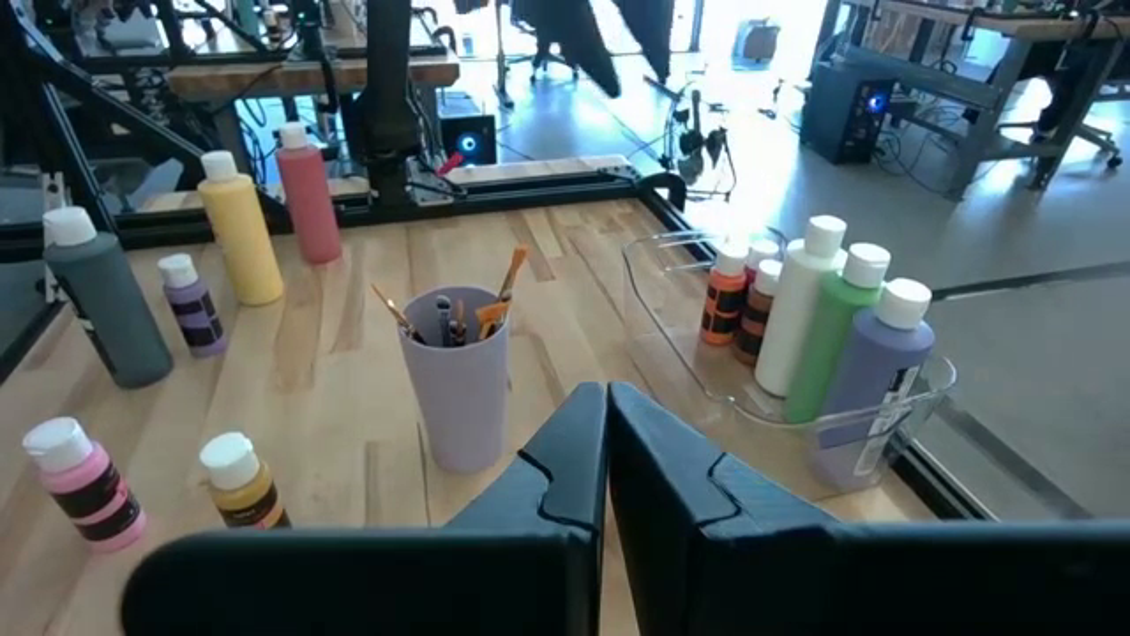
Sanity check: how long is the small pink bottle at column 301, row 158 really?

about 163 millimeters

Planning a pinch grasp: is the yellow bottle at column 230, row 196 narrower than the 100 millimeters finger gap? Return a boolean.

true

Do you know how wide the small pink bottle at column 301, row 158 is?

about 47 millimeters

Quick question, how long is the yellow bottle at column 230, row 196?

about 163 millimeters

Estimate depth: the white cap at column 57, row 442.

about 338 millimeters

